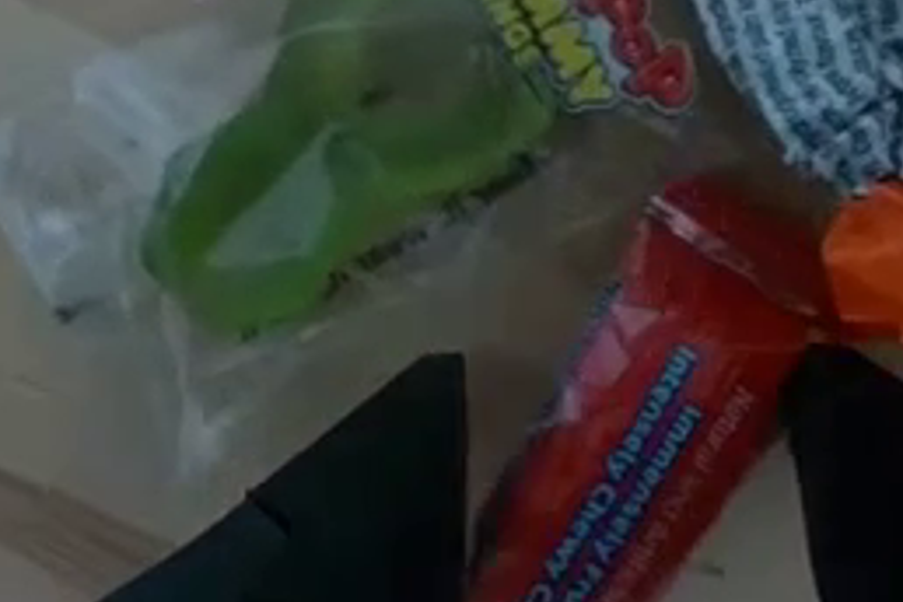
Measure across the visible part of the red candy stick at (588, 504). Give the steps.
Physical size: about 1.9 cm
Edge pixels: (513, 464), (689, 558)
Size in the image = sqrt((689 - 513)^2 + (558 - 464)^2) = 200 px
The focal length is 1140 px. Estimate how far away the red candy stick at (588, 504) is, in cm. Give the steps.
Distance from the camera = focal length * physical size / size in the image = 1140 * 1.9 / 200 = 10.8 cm
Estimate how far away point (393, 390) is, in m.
0.095
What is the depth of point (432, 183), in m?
0.106
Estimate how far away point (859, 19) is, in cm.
9.4
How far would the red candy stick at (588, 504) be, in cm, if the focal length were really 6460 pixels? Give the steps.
Distance from the camera = focal length * physical size / size in the image = 6460 * 1.9 / 200 = 61.4 cm
